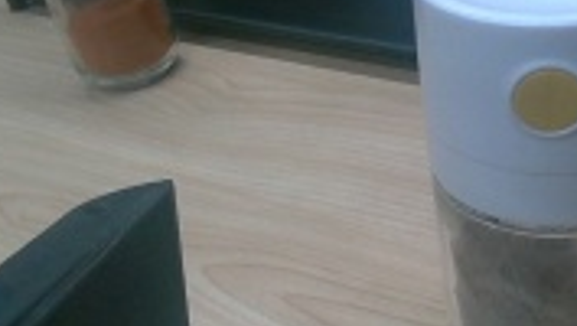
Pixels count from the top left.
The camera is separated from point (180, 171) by 0.37 meters.
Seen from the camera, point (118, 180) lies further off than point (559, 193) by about 0.23 meters.
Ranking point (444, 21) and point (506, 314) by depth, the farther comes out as point (506, 314).
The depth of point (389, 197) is 0.32 meters.
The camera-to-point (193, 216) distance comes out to 0.34 meters.
